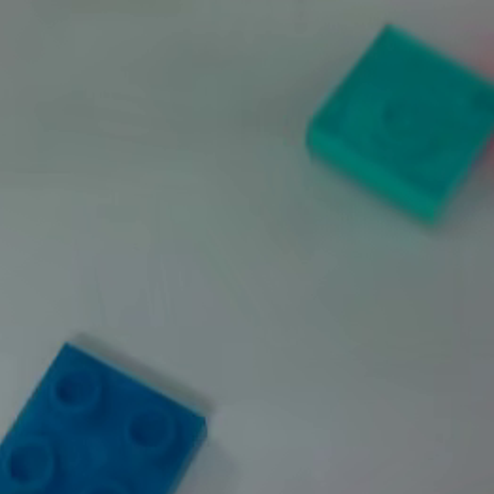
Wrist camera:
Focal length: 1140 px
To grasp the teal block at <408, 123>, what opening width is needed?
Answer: 3.1 cm
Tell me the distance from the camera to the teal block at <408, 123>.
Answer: 23.1 cm
